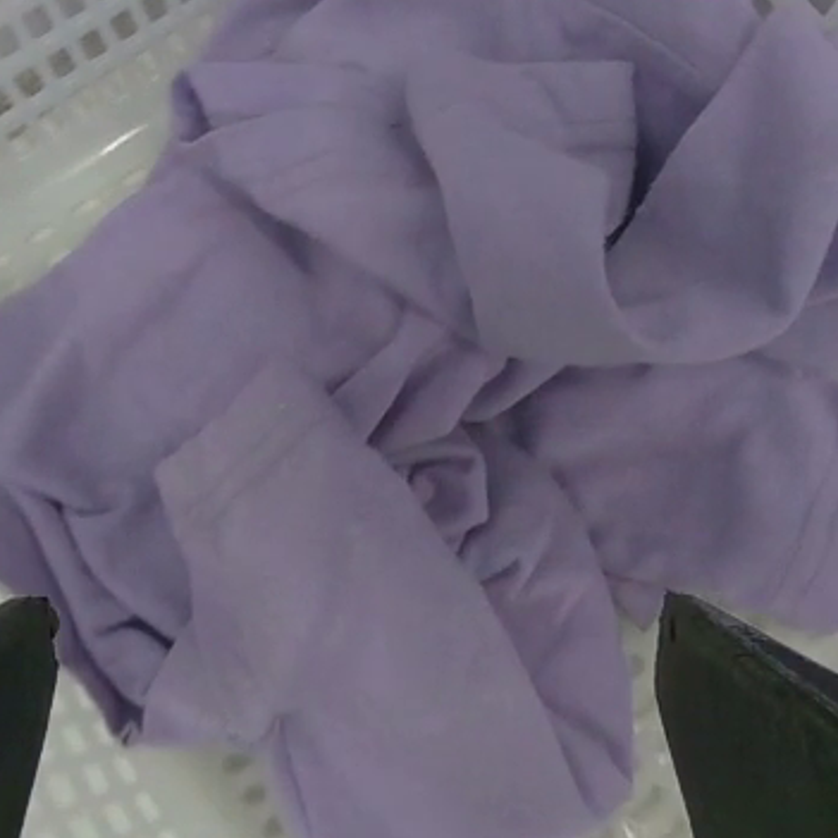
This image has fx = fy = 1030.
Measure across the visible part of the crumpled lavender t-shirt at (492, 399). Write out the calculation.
Real size ≈ 18.5 cm
Edges: (169, 101), (705, 595)
Size in pixels = √((705 - 169)² + (595 - 101)²) = 729 px
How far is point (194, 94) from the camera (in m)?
0.25
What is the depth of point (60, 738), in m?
0.23
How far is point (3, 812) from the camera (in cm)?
12.8
